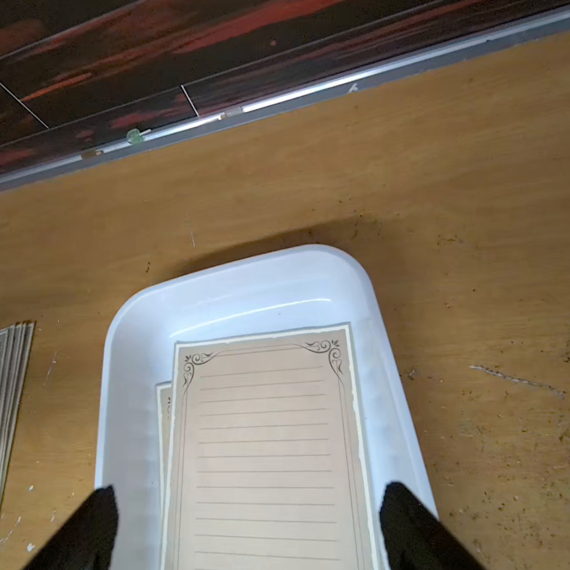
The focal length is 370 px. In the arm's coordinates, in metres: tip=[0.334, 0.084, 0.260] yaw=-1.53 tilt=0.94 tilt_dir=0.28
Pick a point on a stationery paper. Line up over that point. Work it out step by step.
Stationery paper: pixel (267, 453)
Spot straight below the gripper: (329, 490)
Error right in the picture ≈ -0.052 m
Error up in the picture ≈ 0.027 m
Picture right, in the arm's axes = (cos(yaw), sin(yaw)) = (cos(-1.53), sin(-1.53)) = (0.041, -0.999)
Picture up, in the arm's axes = (-sin(yaw), cos(yaw)) = (0.999, 0.041)
Move = error right · picture right + error up · picture up = -0.052 · (0.041, -0.999) + 0.027 · (0.999, 0.041) = (0.025, 0.053) m
Goal = tip + move = (0.334, 0.084) + (0.025, 0.053) = (0.359, 0.137) m
Length of the move = √(0.025² + 0.053²) = 0.059 m
Lined up already (within 0.02 m)? 0.059 ≥ 0.02, so no
